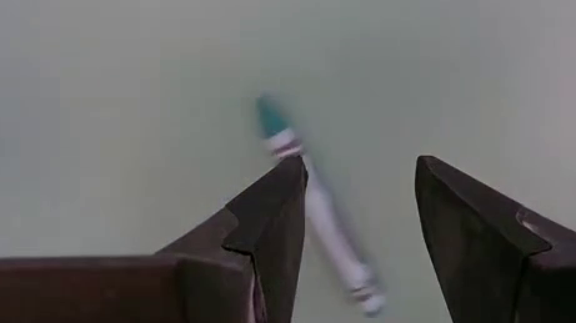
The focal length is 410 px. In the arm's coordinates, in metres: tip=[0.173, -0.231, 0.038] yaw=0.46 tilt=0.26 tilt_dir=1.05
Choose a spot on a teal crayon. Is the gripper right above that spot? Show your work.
Teal crayon: pixel (314, 213)
Where the gripper would land: (331, 141)
Offset right in the picture ≈ -0.006 m
Offset up in the picture ≈ -0.027 m
Picture right, in the arm's axes = (cos(yaw), sin(yaw)) = (cos(0.46), sin(0.46)) = (0.896, 0.444)
Picture up, in the arm's axes = (-sin(yaw), cos(yaw)) = (-0.444, 0.896)
Move = offset right * picture right + offset up * picture up = -0.006 * (0.896, 0.444) + (-0.027) * (-0.444, 0.896) = (0.007, -0.027) m
New position = tip + move = (0.173, -0.231) + (0.007, -0.027) = (0.180, -0.258) m
Distance to move = sqrt(0.007^2 + (-0.027)^2) = 0.028 m
Lined up (within 0.02 m)? 0.028 >= 0.02, so no
